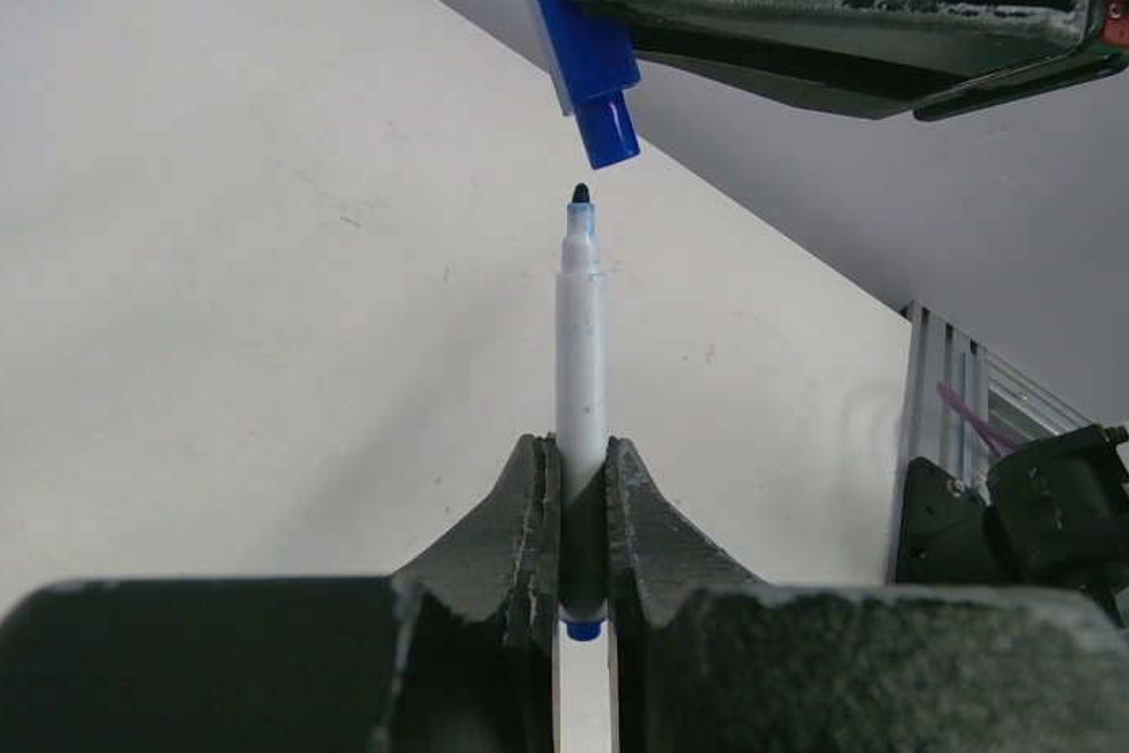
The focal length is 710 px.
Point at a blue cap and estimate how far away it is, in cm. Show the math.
Pixel: (603, 114)
Endpoints: (596, 97), (617, 162)
Size in pixels = sqrt((617 - 596)**2 + (162 - 97)**2) = 68 px
Real size ~ 1.1 cm
Distance = focal length * real size / size in pixels = 710 * 1.1 / 68 = 11.5 cm
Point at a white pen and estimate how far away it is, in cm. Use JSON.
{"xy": [583, 436], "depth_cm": 13.0}
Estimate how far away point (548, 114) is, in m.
0.603
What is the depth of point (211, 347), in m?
0.354
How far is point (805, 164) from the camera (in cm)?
64.2
